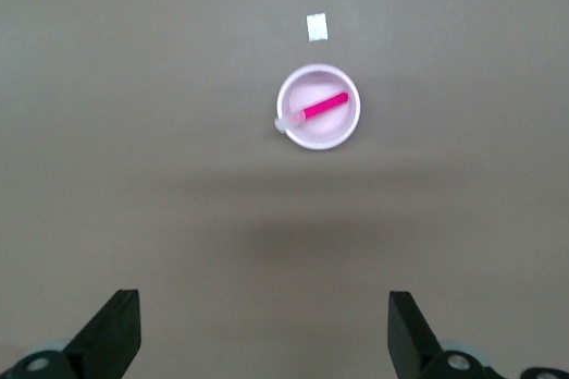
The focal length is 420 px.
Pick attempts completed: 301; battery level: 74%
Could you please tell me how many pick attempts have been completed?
301 pick attempts have been completed.
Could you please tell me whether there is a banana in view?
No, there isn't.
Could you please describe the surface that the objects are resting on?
They are on a plain, smooth, greyish-brown surface.
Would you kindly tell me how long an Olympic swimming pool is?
50 metres
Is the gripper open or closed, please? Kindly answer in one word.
Open
What move in the plane normal to the approach direction makes the tool tip face the small white tag at (319,25) head-on? A rough figure will do.
Right: 4 cm / up: 17 cm.
